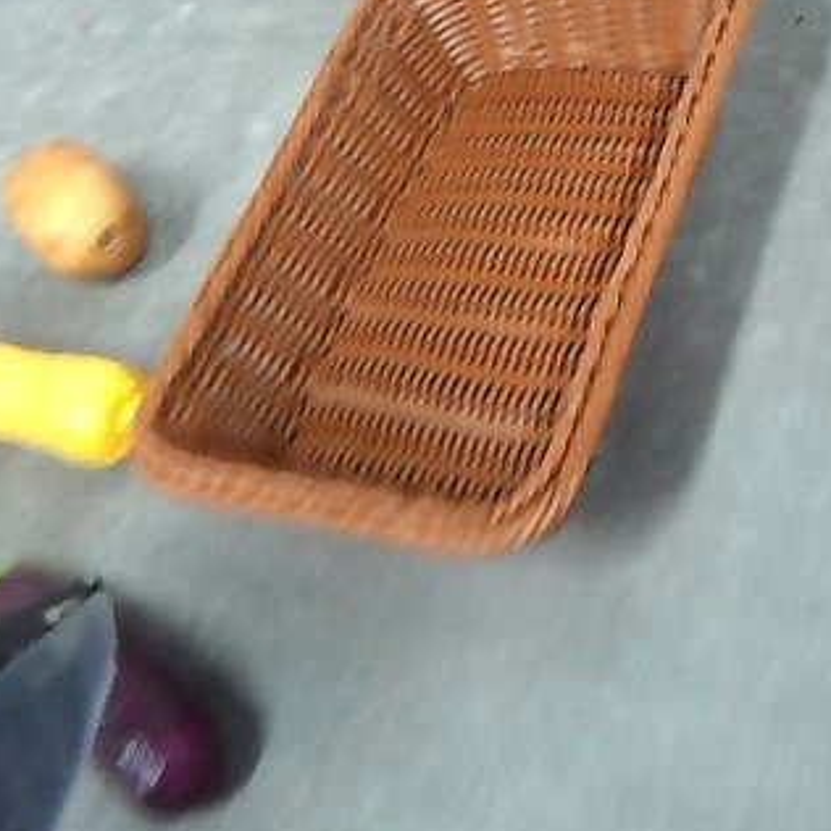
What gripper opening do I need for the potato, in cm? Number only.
7.4
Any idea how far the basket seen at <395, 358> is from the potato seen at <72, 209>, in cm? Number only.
19.0
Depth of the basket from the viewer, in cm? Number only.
50.7
